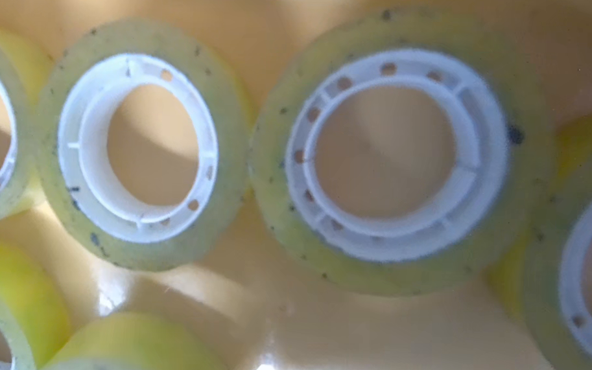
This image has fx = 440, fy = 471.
* **viewer distance to the surface at (21, 98):** 3.2 inches
* **the yellowish roll at (133, 364) camera distance:** 3.1 inches
* **the yellowish roll at (133, 364) distance from the surface at (473, 352):** 2.9 inches
* **the surface at (72, 198) depth (from camera):** 3.3 inches
* **camera depth of the surface at (473, 352):** 4.2 inches
